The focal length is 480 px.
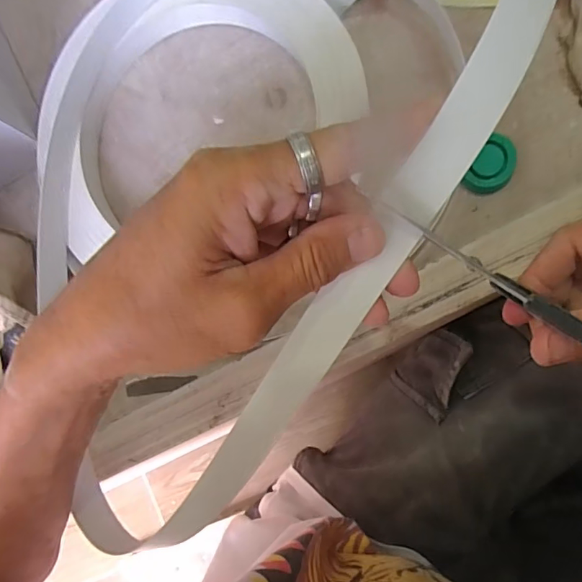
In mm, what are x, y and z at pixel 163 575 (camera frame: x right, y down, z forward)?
(-200, 452, 726)

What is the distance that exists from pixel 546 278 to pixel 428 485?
20.6cm

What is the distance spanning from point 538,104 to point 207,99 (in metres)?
0.25

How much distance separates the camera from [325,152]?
163mm

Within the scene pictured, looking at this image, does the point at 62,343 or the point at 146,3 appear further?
the point at 146,3

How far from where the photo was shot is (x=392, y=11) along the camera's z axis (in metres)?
0.39

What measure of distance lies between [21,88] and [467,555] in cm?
53.6

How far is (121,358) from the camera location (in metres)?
0.17

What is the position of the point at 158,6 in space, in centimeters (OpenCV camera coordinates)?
(-10.0, -21.7, 41.3)

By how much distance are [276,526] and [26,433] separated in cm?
26.7

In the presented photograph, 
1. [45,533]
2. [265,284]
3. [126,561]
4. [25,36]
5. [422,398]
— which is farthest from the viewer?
[126,561]

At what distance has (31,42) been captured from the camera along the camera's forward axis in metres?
0.47

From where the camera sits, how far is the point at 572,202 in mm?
289

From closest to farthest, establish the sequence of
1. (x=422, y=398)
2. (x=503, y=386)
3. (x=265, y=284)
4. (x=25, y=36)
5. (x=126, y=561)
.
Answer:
(x=265, y=284), (x=503, y=386), (x=422, y=398), (x=25, y=36), (x=126, y=561)

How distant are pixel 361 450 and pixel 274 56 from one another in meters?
0.33

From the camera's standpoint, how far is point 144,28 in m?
0.42

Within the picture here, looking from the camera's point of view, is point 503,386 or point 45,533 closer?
point 45,533

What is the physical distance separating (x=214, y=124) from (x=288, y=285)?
0.28 meters

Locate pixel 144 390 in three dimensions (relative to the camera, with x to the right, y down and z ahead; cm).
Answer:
(-11.7, 8.4, 39.3)

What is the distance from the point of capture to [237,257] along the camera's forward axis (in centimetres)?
17.0

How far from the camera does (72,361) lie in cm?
17.3

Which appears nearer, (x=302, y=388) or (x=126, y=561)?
(x=302, y=388)

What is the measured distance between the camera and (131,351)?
0.561 feet
